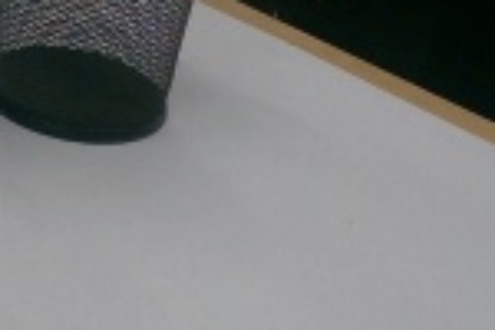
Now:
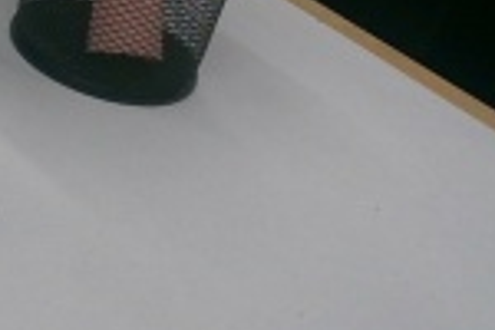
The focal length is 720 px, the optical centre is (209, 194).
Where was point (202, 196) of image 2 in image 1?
[177, 226]
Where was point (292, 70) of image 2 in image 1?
[266, 95]
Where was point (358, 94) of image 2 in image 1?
[334, 112]
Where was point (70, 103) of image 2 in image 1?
[43, 148]
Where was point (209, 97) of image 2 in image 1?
[181, 129]
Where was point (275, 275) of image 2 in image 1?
[252, 296]
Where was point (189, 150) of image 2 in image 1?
[163, 182]
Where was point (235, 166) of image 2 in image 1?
[210, 194]
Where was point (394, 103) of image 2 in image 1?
[372, 118]
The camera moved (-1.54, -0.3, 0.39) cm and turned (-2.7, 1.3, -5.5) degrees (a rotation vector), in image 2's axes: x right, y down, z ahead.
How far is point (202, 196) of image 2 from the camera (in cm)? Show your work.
In image 1: (177, 226)
Lens distortion: small
With the camera's turn undone = (177, 226) rotated by (2.7, -1.3, 5.5) degrees = (159, 188)
Parallax in x = 159 − 202 = -43 px
Pixels from centre = 159 − 209 = -50 px
Depth = (focal length × move right − pixels from centre × move ahead) ÷ parallax = (720 × (-1.54) − (-50) × 0.39) ÷ (-43) = (-1108.8 − (-19.5)) ÷ (-43) = -1089.3 ÷ (-43) = 25.3 cm
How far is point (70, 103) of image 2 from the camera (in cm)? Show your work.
In image 1: (43, 148)
Lens distortion: small
With the camera's turn undone = (43, 148) rotated by (2.7, -1.3, 5.5) degrees = (32, 97)
Parallax in x = 32 − 70 = -38 px
Pixels from centre = 32 − 209 = -177 px
Depth = (focal length × move right − pixels from centre × move ahead) ÷ parallax = (720 × (-1.54) − (-177) × 0.39) ÷ (-38) = (-1108.8 − (-69.03)) ÷ (-38) = -1039.77 ÷ (-38) = 27.4 cm
